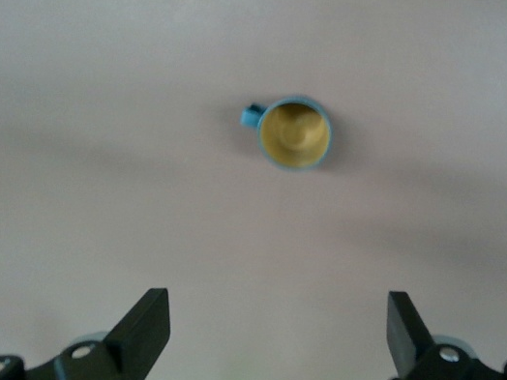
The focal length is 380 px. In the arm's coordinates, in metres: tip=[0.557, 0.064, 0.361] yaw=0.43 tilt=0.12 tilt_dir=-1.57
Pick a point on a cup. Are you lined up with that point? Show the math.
Cup: pixel (294, 128)
Going straight down, the gripper lands at: (309, 148)
Error right in the picture ≈ -0.021 m
Error up in the picture ≈ 0.025 m
Picture right, in the arm's axes = (cos(yaw), sin(yaw)) = (cos(0.43), sin(0.43)) = (0.909, 0.417)
Picture up, in the arm's axes = (-sin(yaw), cos(yaw)) = (-0.417, 0.909)
Move = error right × picture right + error up × picture up = -0.021 × (0.909, 0.417) + 0.025 × (-0.417, 0.909) = (-0.030, 0.014) m
Goal = tip + move = (0.557, 0.064) + (-0.030, 0.014) = (0.527, 0.078) m
Distance to move = √((-0.030)² + 0.014²) = 0.033 m
Lined up (within 0.02 m)? 0.033 ≥ 0.02, so no
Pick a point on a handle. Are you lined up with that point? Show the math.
Handle: pixel (251, 115)
Going straight down, the gripper lands at: (309, 148)
Error right in the picture ≈ -0.065 m
Error up in the picture ≈ 0.051 m
Picture right, in the arm's axes = (cos(yaw), sin(yaw)) = (cos(0.43), sin(0.43)) = (0.909, 0.417)
Picture up, in the arm's axes = (-sin(yaw), cos(yaw)) = (-0.417, 0.909)
Move = error right × picture right + error up × picture up = -0.065 × (0.909, 0.417) + 0.051 × (-0.417, 0.909) = (-0.080, 0.019) m
Goal = tip + move = (0.557, 0.064) + (-0.080, 0.019) = (0.477, 0.083) m
Distance to move = √((-0.080)² + 0.019²) = 0.082 m
Lined up (within 0.02 m)? 0.082 ≥ 0.02, so no
